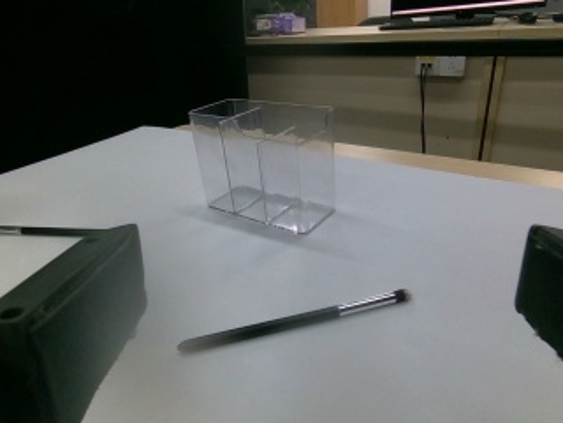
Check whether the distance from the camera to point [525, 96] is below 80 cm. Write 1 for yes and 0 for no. 0
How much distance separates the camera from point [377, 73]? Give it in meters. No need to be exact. 1.48 m.
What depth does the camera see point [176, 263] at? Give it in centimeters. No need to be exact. 32 cm.
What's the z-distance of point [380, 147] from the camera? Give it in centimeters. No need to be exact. 160 cm.
